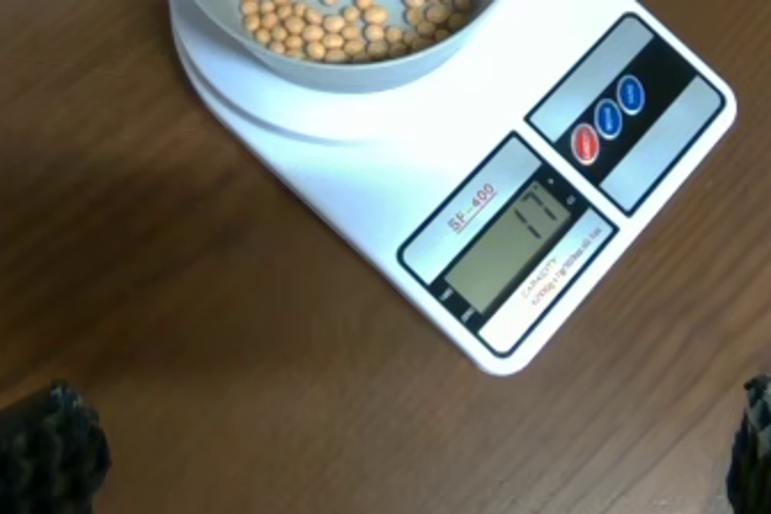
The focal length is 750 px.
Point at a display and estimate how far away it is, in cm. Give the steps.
Pixel: (526, 228)
Edge pixels: (463, 295), (554, 195)
Size in pixels = √((554 − 463)² + (295 − 195)²) = 135 px
Physical size ≈ 5.2 cm
Distance = focal length × physical size / size in pixels = 750 × 5.2 / 135 = 28.9 cm
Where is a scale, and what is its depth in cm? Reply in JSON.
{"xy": [492, 173], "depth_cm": 28.3}
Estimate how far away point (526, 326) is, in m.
0.270
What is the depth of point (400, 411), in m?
0.274
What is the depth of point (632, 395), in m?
0.278
